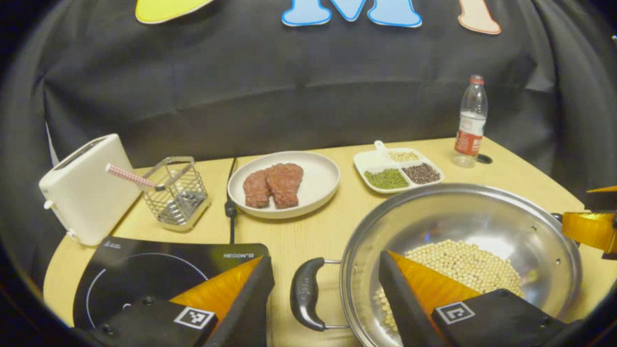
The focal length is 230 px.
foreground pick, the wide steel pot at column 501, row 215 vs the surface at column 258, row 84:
the wide steel pot at column 501, row 215
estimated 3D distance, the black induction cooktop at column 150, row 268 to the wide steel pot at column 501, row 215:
18 inches
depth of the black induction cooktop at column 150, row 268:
8 inches
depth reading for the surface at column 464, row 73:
18 inches
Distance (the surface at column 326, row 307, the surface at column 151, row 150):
24 inches
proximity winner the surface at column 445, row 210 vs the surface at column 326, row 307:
the surface at column 326, row 307
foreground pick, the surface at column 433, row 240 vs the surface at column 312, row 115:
the surface at column 433, row 240
